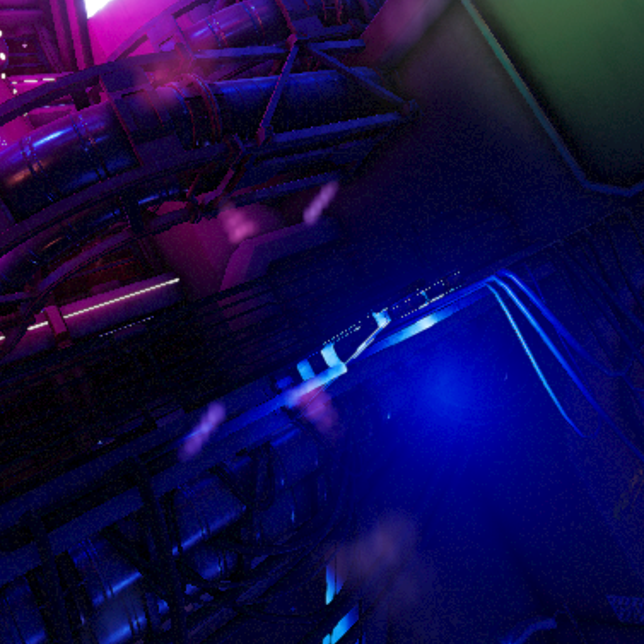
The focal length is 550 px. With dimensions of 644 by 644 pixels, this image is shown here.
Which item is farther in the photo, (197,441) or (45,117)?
(45,117)

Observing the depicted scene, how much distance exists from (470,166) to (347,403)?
21.8 feet

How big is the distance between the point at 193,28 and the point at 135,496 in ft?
34.5

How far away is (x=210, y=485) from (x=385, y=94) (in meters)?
8.63

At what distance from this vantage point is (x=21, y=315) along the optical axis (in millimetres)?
11179

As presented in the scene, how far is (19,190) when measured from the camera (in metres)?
8.26

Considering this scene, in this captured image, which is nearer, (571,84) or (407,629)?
(571,84)

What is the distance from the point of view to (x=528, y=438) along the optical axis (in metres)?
13.2

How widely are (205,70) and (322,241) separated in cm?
514

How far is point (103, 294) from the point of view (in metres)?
18.4

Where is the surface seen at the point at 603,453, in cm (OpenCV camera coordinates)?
(629, 295, 1325)

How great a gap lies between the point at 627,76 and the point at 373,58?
5.34 metres

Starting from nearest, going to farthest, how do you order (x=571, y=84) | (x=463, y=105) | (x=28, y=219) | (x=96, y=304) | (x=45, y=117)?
1. (x=28, y=219)
2. (x=571, y=84)
3. (x=463, y=105)
4. (x=96, y=304)
5. (x=45, y=117)

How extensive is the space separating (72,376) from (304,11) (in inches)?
516

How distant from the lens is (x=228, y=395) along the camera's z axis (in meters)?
6.63

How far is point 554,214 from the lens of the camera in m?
10.9

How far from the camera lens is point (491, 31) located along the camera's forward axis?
9.72 metres

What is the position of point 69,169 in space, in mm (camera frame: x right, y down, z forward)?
(-4105, -2461, 8356)

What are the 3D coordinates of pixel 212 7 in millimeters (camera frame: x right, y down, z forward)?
(-3909, -11065, 18466)

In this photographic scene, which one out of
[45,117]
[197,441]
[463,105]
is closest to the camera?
[197,441]

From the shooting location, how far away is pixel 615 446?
1357 centimetres

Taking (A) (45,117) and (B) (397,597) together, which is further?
(A) (45,117)

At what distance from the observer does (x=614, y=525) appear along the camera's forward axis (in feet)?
41.2
